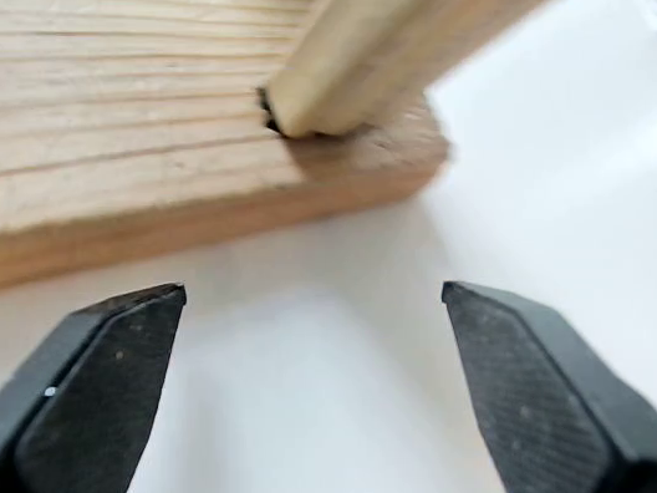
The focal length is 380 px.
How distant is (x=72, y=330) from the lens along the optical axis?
6.6 centimetres

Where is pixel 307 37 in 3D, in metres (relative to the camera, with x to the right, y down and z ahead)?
(-0.005, -0.050, 0.095)

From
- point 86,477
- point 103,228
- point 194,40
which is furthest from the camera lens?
point 194,40

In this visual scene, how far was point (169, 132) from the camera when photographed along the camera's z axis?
10.1 cm

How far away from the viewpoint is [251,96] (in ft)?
0.385

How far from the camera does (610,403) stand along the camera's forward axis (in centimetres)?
5.2

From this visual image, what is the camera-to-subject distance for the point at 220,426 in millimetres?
99

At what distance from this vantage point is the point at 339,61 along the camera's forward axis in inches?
3.62

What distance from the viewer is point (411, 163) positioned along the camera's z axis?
0.138 meters

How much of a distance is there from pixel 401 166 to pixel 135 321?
0.322 ft

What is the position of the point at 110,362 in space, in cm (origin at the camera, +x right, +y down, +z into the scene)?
(-3.9, 2.1, 6.7)

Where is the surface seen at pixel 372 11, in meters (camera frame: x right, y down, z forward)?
(0.009, -0.048, 0.080)

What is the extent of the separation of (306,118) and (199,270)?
0.180 feet

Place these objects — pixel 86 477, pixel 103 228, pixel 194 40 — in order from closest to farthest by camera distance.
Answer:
1. pixel 86 477
2. pixel 103 228
3. pixel 194 40

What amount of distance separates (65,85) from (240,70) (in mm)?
47

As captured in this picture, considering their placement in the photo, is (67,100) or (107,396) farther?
(67,100)

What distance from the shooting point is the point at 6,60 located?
90 millimetres

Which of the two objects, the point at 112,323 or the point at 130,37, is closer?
the point at 112,323

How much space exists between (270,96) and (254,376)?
0.082 m

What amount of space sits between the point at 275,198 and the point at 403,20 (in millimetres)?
54

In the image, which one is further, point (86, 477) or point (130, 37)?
point (130, 37)

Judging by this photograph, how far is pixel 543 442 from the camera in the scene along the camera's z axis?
59 millimetres

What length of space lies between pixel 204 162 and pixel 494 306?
0.259ft
